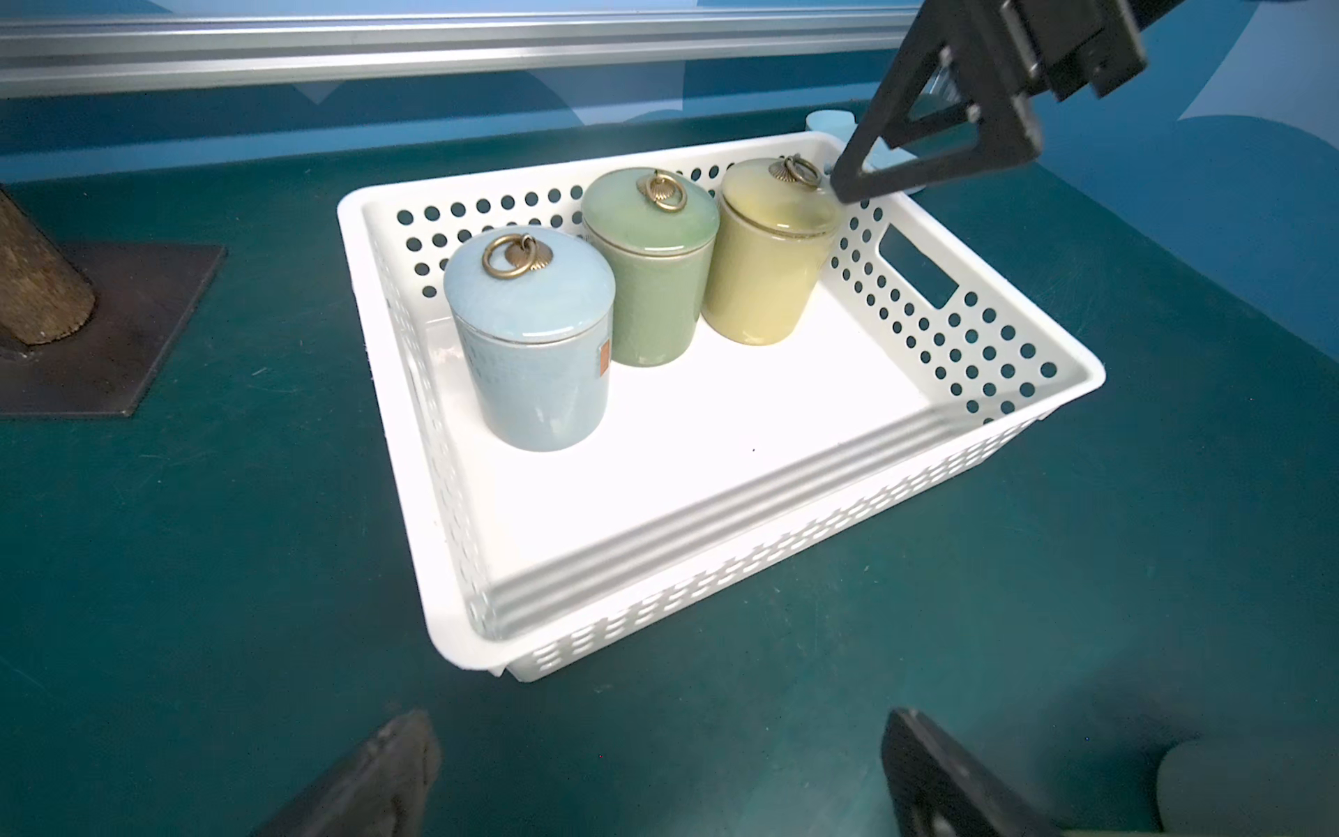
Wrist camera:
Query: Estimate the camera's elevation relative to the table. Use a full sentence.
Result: The camera is 0.231 m above the table.
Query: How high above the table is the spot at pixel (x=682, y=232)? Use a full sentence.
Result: The spot at pixel (x=682, y=232) is 0.088 m above the table.
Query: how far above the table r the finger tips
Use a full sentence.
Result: The tool tip's height over the table is 0.124 m.
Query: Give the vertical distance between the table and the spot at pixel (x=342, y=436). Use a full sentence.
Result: The spot at pixel (x=342, y=436) is 0.000 m above the table.
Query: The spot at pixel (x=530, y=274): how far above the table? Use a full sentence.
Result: The spot at pixel (x=530, y=274) is 0.093 m above the table.
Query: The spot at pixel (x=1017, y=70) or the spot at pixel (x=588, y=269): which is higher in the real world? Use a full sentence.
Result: The one that's higher is the spot at pixel (x=1017, y=70).
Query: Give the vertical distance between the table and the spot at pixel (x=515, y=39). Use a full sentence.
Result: Measured up from the table, the spot at pixel (x=515, y=39) is at 0.075 m.
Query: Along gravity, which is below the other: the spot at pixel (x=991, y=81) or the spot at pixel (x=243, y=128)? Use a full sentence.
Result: Of the spot at pixel (x=991, y=81) and the spot at pixel (x=243, y=128), the spot at pixel (x=243, y=128) is lower.
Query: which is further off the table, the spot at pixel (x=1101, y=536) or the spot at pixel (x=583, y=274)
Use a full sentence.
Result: Of the spot at pixel (x=1101, y=536) and the spot at pixel (x=583, y=274), the spot at pixel (x=583, y=274) is higher.
